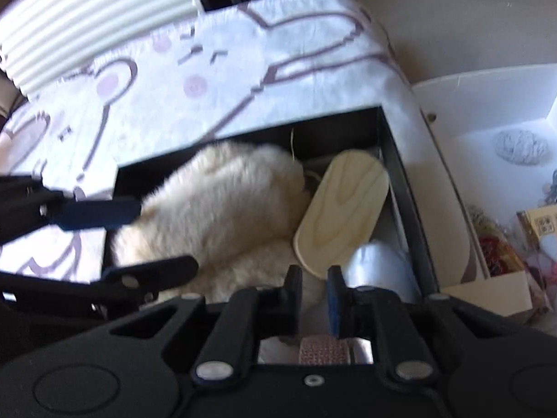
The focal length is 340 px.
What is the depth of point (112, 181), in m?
0.317
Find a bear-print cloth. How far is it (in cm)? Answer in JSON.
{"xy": [263, 62], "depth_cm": 36.6}
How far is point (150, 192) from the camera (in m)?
0.255
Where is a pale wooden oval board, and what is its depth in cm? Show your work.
Position in the image: (339, 221)
Edge pixels: (312, 199), (373, 230)
Size in pixels = √((373 - 312)² + (230 - 199)²) = 68 px
True size ≈ 4.5 cm
Distance = focal length · true size / size in pixels = 340 · 4.5 / 68 = 22.5 cm
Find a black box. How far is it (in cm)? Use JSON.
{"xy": [318, 138], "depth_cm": 23.6}
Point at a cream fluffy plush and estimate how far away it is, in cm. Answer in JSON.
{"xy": [232, 209], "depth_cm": 19.5}
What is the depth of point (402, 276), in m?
0.186
